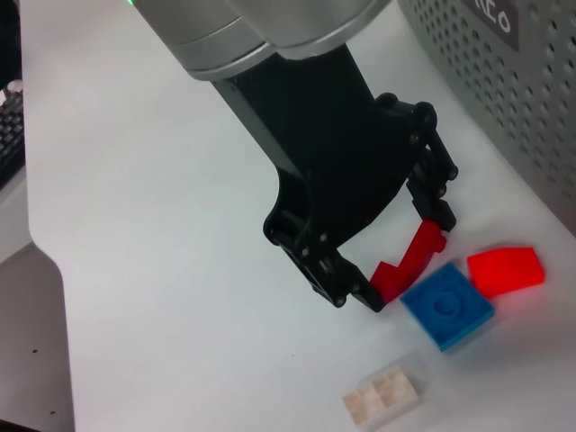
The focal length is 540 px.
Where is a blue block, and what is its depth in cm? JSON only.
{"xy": [448, 308], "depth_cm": 26.1}
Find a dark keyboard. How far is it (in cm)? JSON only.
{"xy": [13, 159], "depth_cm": 77.0}
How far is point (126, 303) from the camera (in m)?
0.34
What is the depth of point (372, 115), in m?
0.20
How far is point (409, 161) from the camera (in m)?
0.22
